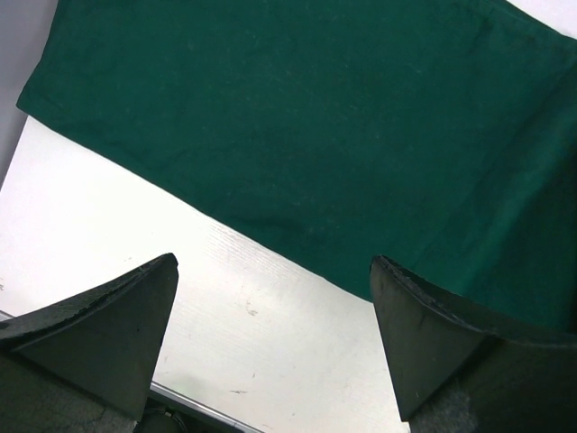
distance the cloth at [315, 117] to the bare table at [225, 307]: 8.6in
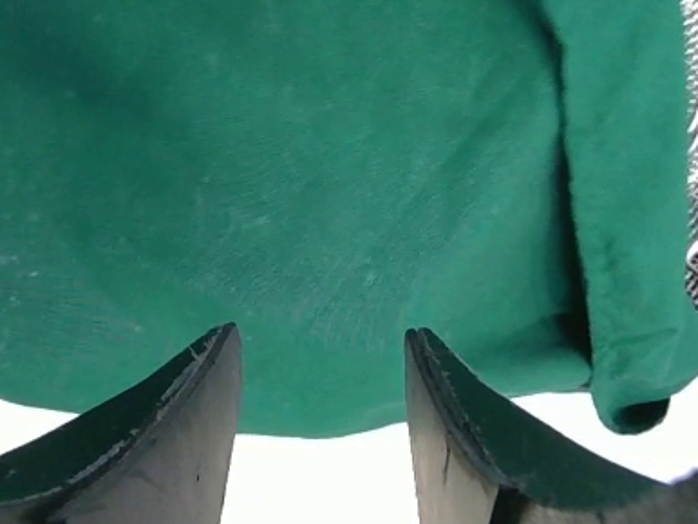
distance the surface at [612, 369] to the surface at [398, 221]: 8.3in
